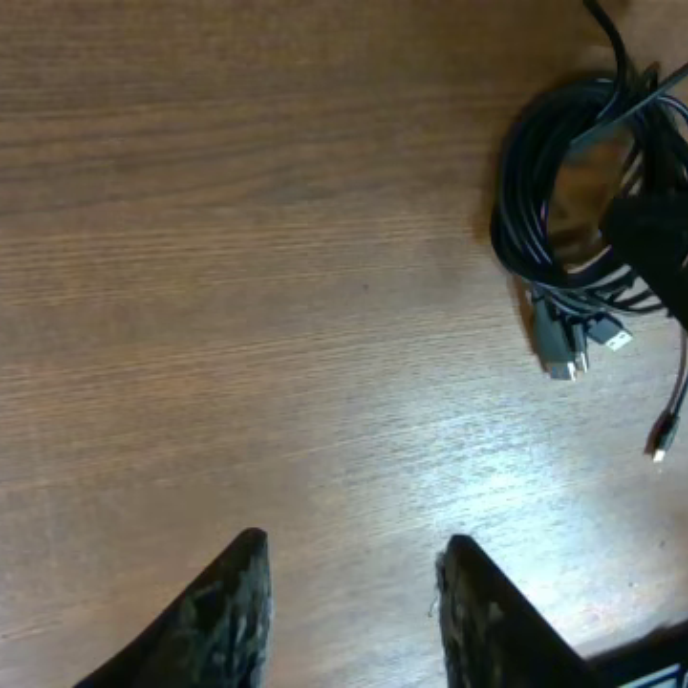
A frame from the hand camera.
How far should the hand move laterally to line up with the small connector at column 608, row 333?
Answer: Right by 11.5cm
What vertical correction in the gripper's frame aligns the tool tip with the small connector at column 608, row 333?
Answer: Down by 5.4cm
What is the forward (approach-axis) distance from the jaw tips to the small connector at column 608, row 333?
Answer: Roughly 20.1cm
